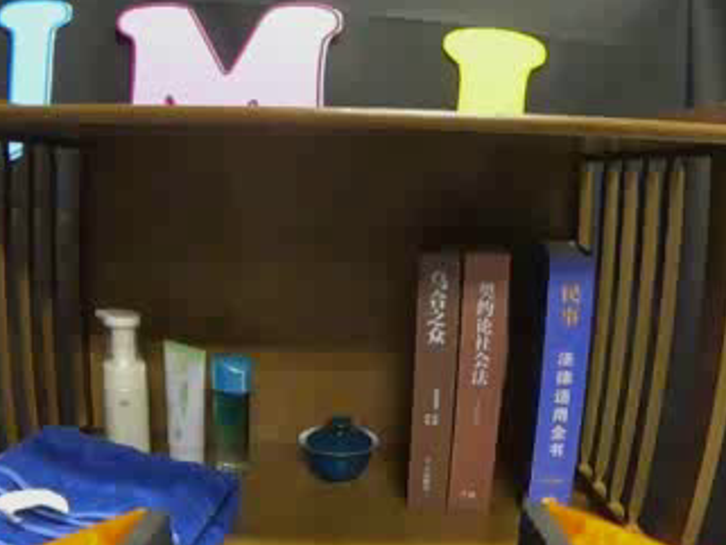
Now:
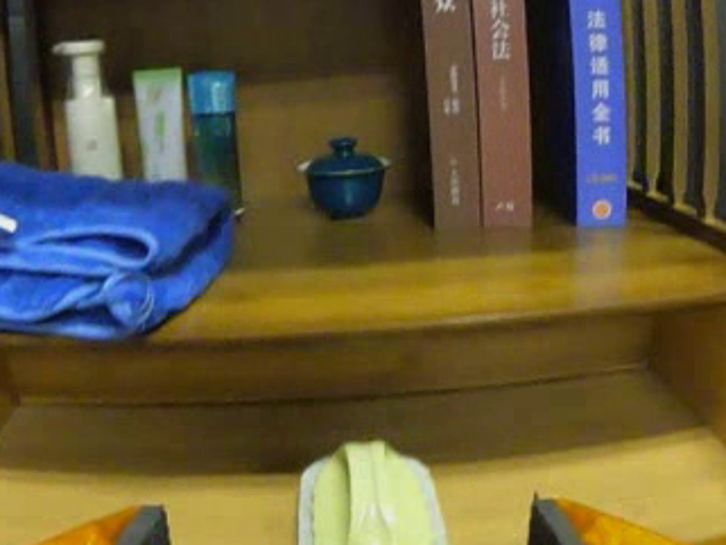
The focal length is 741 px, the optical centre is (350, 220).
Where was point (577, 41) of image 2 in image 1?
[546, 375]
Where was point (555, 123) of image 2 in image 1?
[519, 435]
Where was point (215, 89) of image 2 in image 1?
[234, 373]
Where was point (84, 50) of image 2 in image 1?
[123, 324]
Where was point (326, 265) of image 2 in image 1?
[314, 537]
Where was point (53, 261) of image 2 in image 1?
out of view
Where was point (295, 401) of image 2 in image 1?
out of view
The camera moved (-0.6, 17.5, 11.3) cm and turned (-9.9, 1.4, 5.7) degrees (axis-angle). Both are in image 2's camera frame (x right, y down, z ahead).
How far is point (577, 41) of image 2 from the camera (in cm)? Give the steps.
In image 1: (546, 375)
Lens distortion: too large to triangulate
Depth ~ 50.4 cm
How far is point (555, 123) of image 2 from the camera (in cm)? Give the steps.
In image 1: (519, 435)
Lens distortion: too large to triangulate
Depth ~ 56.4 cm
